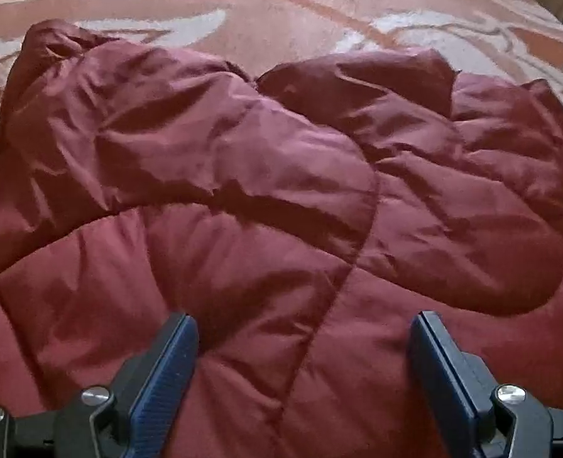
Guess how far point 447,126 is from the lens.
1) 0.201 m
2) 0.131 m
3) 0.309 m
1)

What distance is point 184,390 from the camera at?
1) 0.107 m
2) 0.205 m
1)

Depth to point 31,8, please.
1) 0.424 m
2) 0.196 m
1)

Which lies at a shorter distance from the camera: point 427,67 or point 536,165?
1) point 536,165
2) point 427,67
1)

